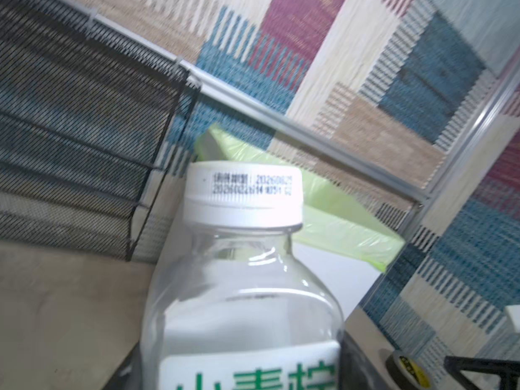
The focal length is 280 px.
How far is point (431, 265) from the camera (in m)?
0.811
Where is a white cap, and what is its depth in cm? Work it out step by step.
Position in the image: (237, 194)
Edge pixels: (185, 191), (302, 199)
Size in pixels = sqrt((302 - 185)**2 + (199 - 191)**2) = 117 px
Physical size ~ 3.4 cm
Distance = focal length * physical size / size in pixels = 280 * 3.4 / 117 = 8.1 cm
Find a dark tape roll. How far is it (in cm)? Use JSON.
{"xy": [419, 384], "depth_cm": 63.4}
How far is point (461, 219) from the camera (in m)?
0.775
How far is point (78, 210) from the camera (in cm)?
52.9
